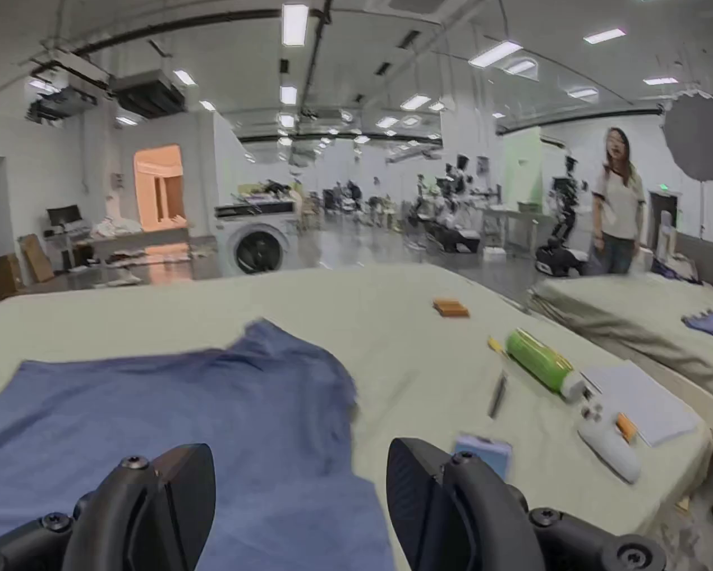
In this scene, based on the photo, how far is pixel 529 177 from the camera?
475.0 centimetres

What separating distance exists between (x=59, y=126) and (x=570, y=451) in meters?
8.231

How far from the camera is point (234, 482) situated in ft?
0.906

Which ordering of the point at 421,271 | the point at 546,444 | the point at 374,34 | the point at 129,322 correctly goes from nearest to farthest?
1. the point at 546,444
2. the point at 129,322
3. the point at 421,271
4. the point at 374,34

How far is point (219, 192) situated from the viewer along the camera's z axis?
648.7 centimetres

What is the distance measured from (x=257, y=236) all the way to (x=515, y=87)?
394.03 inches

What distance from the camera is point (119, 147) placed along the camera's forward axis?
553.1 centimetres

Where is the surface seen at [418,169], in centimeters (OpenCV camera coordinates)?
(175.2, -315.7, 838.7)

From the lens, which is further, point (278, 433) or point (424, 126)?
point (424, 126)

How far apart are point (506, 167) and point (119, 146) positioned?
8233 mm

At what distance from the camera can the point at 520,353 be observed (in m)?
0.523

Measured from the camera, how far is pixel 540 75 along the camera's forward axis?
751.0 centimetres

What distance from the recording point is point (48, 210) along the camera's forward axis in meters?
3.858

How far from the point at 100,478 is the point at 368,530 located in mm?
307

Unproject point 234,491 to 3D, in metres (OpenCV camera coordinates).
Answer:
(-0.119, 0.212, 0.265)

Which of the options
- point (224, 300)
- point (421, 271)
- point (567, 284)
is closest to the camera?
point (224, 300)

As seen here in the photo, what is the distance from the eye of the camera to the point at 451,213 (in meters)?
5.222

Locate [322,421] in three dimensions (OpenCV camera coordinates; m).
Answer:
(-0.039, 0.168, 0.370)

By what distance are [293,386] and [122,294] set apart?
902mm

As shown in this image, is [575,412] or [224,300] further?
[224,300]

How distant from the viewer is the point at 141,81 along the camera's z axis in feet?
13.729

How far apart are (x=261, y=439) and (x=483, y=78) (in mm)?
8593
